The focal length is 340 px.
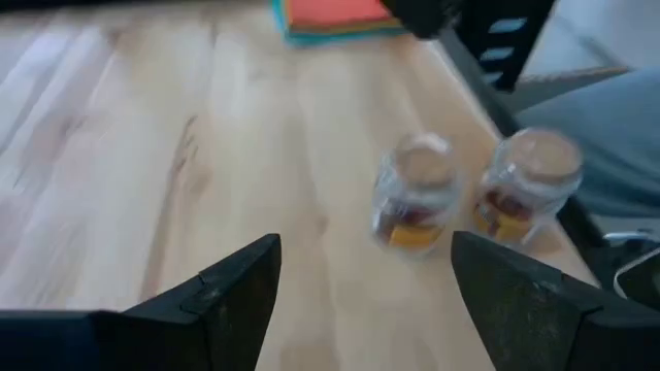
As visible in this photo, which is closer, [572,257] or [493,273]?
[493,273]

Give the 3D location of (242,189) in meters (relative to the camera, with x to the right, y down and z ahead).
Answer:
(-0.059, 0.001, 0.222)

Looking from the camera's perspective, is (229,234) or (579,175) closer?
(579,175)

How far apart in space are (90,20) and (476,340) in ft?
1.599

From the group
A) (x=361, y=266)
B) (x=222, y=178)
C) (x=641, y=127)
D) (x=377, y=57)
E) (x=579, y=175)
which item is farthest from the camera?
(x=641, y=127)

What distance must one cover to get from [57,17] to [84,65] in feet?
0.421

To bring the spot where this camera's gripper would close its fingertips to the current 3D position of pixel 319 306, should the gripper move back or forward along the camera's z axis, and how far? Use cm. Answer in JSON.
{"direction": "forward", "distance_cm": 6.3}

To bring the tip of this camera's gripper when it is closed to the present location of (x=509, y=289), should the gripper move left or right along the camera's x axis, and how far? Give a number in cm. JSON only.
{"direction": "right", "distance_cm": 3.0}

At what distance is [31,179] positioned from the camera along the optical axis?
0.752 feet

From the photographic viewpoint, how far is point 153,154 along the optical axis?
0.796ft

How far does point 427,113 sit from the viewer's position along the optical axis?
0.266m

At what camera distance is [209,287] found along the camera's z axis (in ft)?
0.223

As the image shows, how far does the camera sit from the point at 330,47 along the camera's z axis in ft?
1.082

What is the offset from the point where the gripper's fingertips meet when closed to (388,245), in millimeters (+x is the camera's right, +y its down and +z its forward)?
(21, 13, 79)

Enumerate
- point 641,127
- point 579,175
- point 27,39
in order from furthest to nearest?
point 641,127 > point 27,39 > point 579,175

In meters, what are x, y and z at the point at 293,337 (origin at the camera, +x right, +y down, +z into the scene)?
(-0.019, 0.073, 0.163)

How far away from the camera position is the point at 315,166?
233mm

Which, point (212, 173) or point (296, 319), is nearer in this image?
point (296, 319)

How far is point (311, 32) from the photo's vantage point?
0.326 meters

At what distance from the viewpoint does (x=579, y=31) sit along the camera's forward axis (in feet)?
4.301

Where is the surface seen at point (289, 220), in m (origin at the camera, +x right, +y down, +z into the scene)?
(-0.026, 0.020, 0.206)

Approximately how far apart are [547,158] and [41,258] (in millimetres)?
275

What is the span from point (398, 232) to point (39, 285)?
197mm

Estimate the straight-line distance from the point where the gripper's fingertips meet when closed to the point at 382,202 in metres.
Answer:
0.059

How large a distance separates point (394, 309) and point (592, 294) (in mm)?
117

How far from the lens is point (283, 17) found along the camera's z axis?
1.137ft

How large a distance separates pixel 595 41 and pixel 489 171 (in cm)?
152.8
